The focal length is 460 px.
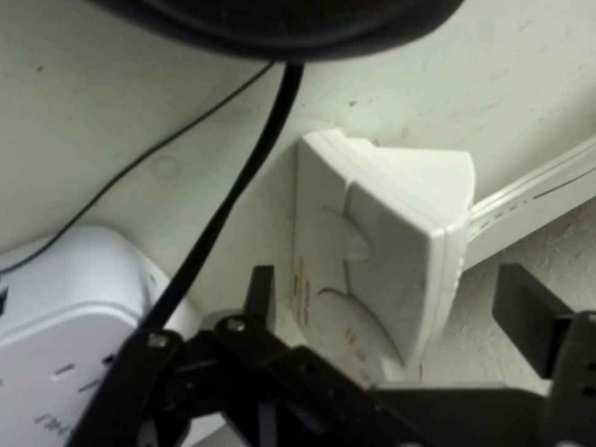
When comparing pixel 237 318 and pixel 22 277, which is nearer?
pixel 237 318

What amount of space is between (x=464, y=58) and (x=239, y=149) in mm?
95

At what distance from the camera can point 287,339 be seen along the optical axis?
25.0cm

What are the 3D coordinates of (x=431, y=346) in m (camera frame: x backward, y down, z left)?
(-0.152, 0.041, -0.045)

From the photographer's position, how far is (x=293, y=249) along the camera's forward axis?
0.663 ft

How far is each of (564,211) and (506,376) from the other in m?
0.10

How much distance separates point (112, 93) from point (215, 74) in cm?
3.2

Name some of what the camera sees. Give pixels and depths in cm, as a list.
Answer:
- power strip [59,335]: 13.5 cm

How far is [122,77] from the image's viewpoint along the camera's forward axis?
0.14 m

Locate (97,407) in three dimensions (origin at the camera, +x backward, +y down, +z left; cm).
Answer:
(-8.9, 3.6, 3.9)

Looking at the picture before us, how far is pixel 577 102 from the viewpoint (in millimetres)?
217

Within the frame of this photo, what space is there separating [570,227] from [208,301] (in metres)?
0.26

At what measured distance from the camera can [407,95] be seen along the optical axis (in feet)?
0.59

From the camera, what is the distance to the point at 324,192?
163 mm

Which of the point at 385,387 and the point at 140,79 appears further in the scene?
the point at 140,79

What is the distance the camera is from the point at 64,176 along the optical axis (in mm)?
149

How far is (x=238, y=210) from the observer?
0.18 meters

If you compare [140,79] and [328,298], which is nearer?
[140,79]
